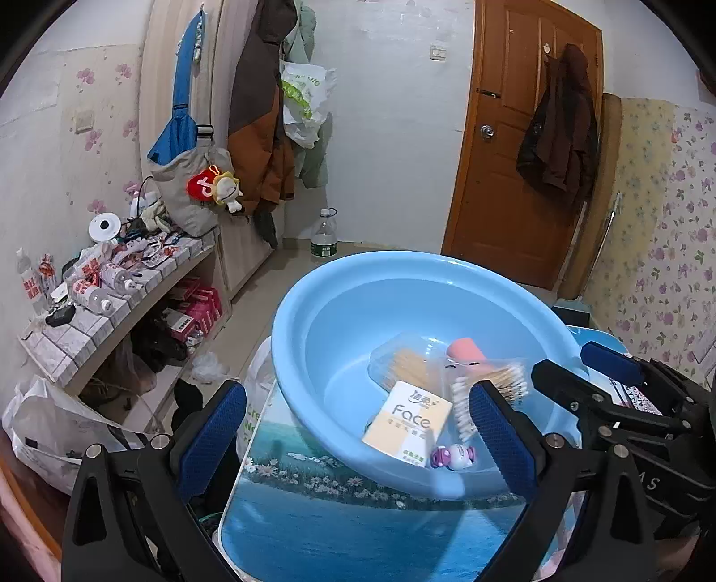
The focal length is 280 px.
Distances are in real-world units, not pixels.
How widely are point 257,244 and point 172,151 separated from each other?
660mm

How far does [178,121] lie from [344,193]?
1.02m

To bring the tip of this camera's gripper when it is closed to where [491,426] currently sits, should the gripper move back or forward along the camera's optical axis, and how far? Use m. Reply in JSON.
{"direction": "back", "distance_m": 0.044}

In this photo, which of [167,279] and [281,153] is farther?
[281,153]

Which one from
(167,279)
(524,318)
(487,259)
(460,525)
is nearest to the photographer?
(460,525)

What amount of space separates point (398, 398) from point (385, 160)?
4.750 feet

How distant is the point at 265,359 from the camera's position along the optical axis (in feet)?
1.91

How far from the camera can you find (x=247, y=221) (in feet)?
3.28

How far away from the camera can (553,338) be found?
0.671ft

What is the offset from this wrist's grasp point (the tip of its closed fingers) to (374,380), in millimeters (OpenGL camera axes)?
(17, -40, -129)

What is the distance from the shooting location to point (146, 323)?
2.473ft

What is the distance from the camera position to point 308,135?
0.93 m

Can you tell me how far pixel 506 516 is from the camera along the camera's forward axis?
0.476ft

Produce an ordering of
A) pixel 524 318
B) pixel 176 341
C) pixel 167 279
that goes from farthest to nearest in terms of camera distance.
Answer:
1. pixel 176 341
2. pixel 167 279
3. pixel 524 318

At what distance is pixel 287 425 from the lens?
21.4cm

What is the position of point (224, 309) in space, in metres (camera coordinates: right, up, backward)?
(-0.571, -0.025, -1.086)

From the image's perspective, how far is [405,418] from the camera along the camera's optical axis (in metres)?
0.17

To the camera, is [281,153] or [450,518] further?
[281,153]

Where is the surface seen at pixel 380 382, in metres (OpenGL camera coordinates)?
(0.022, -0.075, -0.254)

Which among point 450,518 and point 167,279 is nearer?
point 450,518

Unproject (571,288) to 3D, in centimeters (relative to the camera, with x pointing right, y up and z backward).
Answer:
(138.2, 9.2, -138.8)

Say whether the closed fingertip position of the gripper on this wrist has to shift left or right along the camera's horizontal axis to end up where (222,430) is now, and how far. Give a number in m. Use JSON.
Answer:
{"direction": "left", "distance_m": 0.051}

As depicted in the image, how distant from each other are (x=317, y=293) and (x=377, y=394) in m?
0.11

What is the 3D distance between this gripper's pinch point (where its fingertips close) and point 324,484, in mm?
113

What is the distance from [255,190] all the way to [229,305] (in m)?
0.51

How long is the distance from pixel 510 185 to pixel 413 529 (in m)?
1.65

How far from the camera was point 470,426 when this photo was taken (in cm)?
19.5
